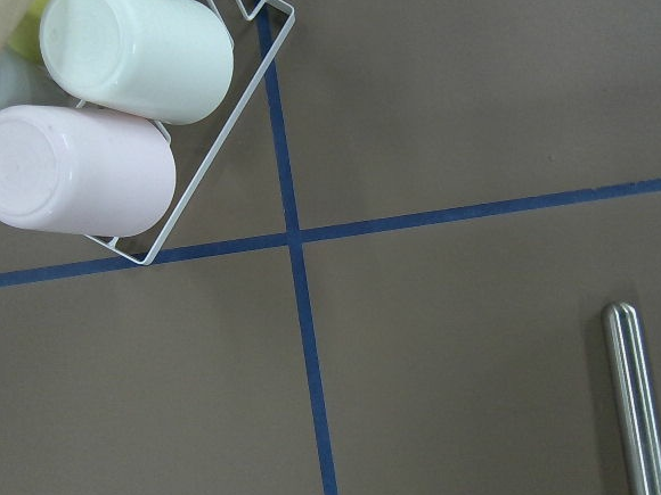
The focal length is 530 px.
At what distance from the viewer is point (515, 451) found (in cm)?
39.1

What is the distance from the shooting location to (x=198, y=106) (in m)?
0.311

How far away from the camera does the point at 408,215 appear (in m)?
0.406

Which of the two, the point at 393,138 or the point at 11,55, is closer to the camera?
the point at 11,55

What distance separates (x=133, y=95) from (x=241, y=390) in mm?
224

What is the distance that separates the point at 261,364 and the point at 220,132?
0.178 meters

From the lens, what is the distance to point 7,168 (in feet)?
0.799

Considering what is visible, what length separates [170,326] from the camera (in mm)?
394

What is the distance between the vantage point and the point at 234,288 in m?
0.398

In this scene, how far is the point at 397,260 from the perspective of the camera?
1.320ft

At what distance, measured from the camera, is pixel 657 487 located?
373 millimetres

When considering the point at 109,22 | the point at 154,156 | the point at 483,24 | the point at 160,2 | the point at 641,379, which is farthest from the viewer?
the point at 483,24

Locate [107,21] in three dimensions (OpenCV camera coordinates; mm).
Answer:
(-105, -107, 248)

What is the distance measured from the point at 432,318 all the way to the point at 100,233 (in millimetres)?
238

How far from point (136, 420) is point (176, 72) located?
0.830 feet

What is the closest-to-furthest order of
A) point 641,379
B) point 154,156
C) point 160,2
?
point 160,2
point 154,156
point 641,379

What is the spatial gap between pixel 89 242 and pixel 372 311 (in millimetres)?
219

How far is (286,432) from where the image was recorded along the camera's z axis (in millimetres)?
389

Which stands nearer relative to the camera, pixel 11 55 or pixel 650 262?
pixel 11 55

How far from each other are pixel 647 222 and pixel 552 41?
16.0 cm

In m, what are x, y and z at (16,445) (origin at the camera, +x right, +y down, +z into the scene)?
(-0.229, 0.145, 0.385)

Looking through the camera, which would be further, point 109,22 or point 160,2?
point 160,2

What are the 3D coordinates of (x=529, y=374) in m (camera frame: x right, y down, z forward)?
(0.148, 0.095, 0.396)
